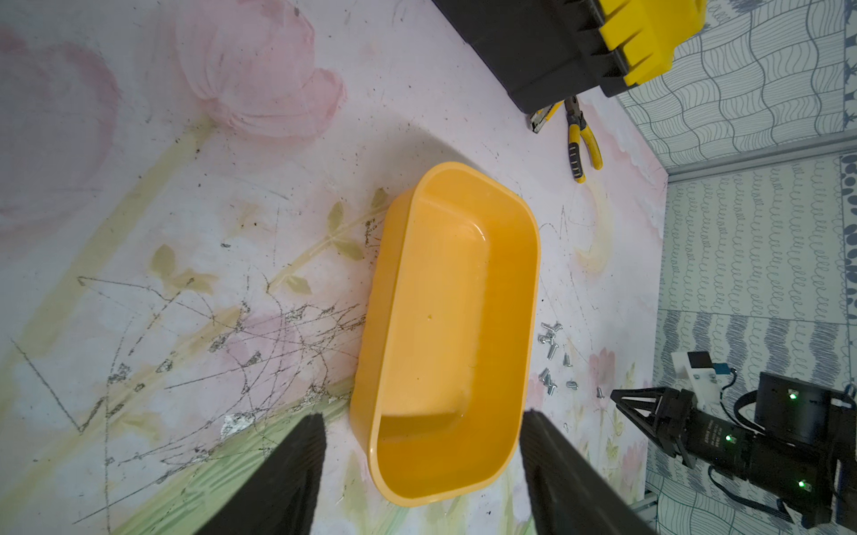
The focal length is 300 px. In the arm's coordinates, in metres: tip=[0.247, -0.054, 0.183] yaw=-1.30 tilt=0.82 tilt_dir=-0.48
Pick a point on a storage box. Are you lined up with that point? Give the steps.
Storage box: pixel (454, 324)
Spot straight below the gripper: (295, 350)
Offset right in the picture ≈ 0.158 m
Offset up in the picture ≈ 0.009 m
Picture right, in the arm's axes = (cos(yaw), sin(yaw)) = (cos(-1.30), sin(-1.30)) = (0.267, -0.964)
Picture up, in the arm's axes = (-sin(yaw), cos(yaw)) = (0.964, 0.267)
Move = offset right · picture right + offset up · picture up = 0.158 · (0.267, -0.964) + 0.009 · (0.964, 0.267) = (0.051, -0.150) m
Goal = tip + move = (0.247, -0.054) + (0.051, -0.150) = (0.298, -0.204) m
Length of the move = √(0.051² + (-0.150)²) = 0.158 m
Lined up (within 0.02 m)? 0.158 ≥ 0.02, so no
